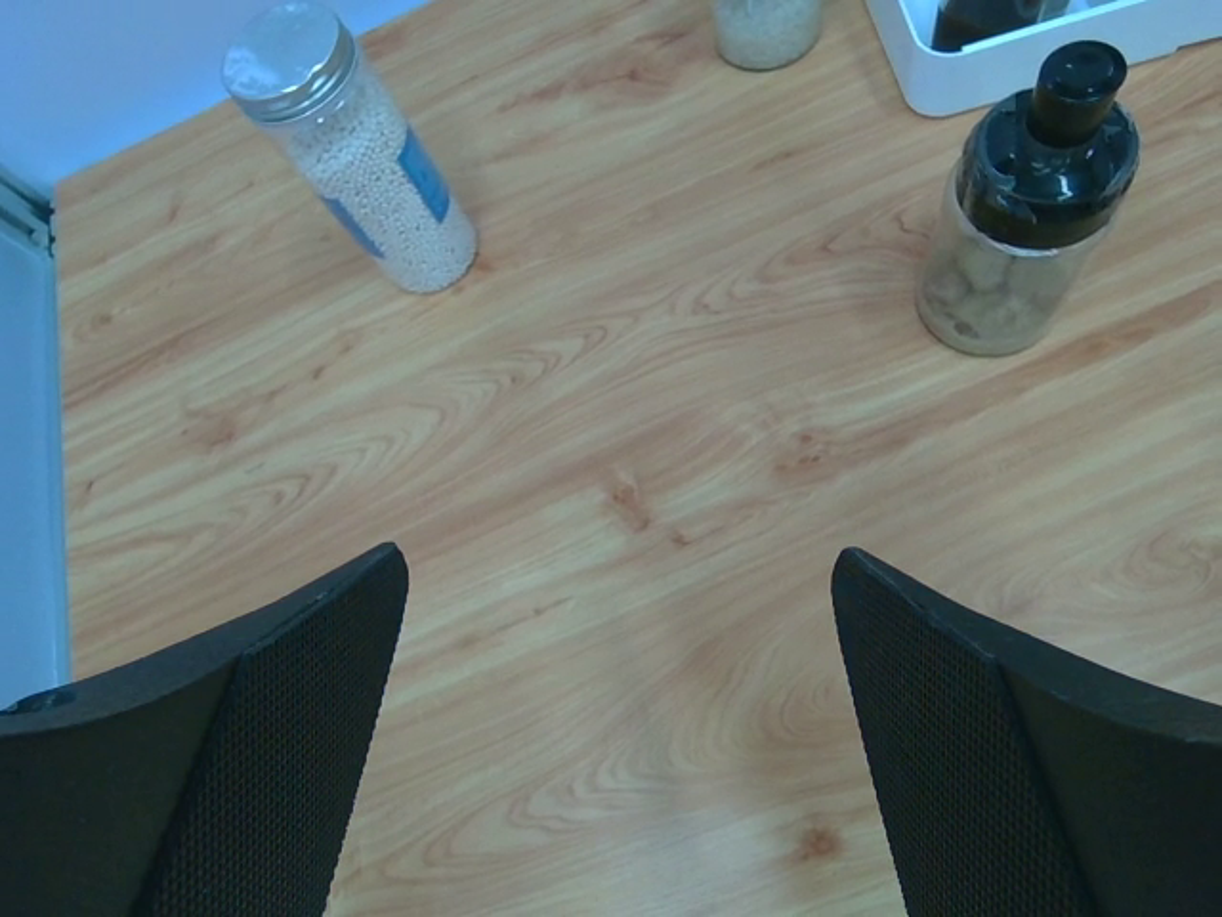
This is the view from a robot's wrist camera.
Operator: What's the grasp width for the bottle near (x=1045, y=170)? Reply in plain English.
Robot: Probably around 59 mm.
Operator: I need to know which is nearer the camera, the bottle near (x=1045, y=170) or the small spice jar near (x=760, y=33). Reply in plain English.
Robot: It looks like the bottle is nearer.
